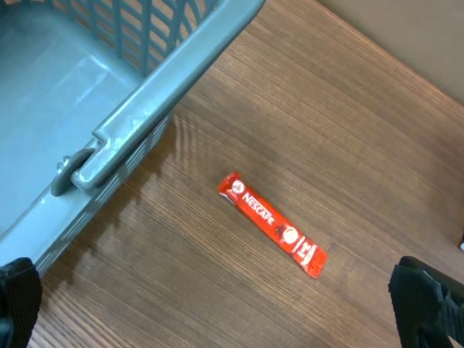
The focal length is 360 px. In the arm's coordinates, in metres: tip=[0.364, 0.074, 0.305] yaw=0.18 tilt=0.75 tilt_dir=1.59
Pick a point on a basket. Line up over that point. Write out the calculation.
Basket: at (39, 51)
Spot straight below the gripper: (172, 258)
Offset right in the picture ~ -0.163 m
Offset up in the picture ~ 0.224 m
Picture right, in the arm's axes = (cos(yaw), sin(yaw)) = (cos(0.18), sin(0.18)) = (0.984, 0.179)
Picture up, in the arm's axes = (-sin(yaw), cos(yaw)) = (-0.179, 0.984)
Move = offset right * picture right + offset up * picture up = -0.163 * (0.984, 0.179) + 0.224 * (-0.179, 0.984) = (-0.200, 0.191) m
Goal = tip + move = (0.364, 0.074) + (-0.200, 0.191) = (0.164, 0.265) m
Distance to move = sqrt((-0.200)**2 + 0.191**2) = 0.277 m
Lined up before moving (within 0.02 m)? 0.277 >= 0.02, so no
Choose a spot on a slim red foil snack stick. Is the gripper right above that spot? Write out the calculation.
Slim red foil snack stick: at (308, 254)
Spot straight below the gripper: (172, 258)
Offset right in the picture ~ 0.159 m
Offset up in the picture ~ 0.006 m
Picture right, in the arm's axes = (cos(yaw), sin(yaw)) = (cos(0.18), sin(0.18)) = (0.984, 0.179)
Picture up, in the arm's axes = (-sin(yaw), cos(yaw)) = (-0.179, 0.984)
Move = offset right * picture right + offset up * picture up = 0.159 * (0.984, 0.179) + 0.006 * (-0.179, 0.984) = (0.155, 0.034) m
Goal = tip + move = (0.364, 0.074) + (0.155, 0.034) = (0.519, 0.108) m
Distance to move = sqrt(0.155**2 + 0.034**2) = 0.159 m
Lined up (within 0.02 m)? 0.159 >= 0.02, so no
